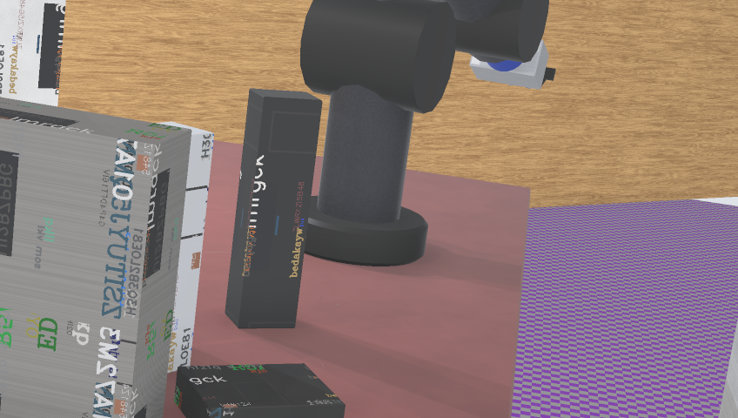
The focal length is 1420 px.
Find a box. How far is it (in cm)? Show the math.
Location: (272, 208)
Edges: (260, 327), (286, 91)
Size in the image = √((286 − 260)² + (327 − 91)²) = 237 px
Physical size ≈ 18.6 cm
Depth = focal length × physical size / size in the image = 1420 × 18.6 / 237 = 111.4 cm
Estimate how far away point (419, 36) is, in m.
1.281
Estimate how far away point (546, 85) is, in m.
4.763
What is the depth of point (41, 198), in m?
0.831
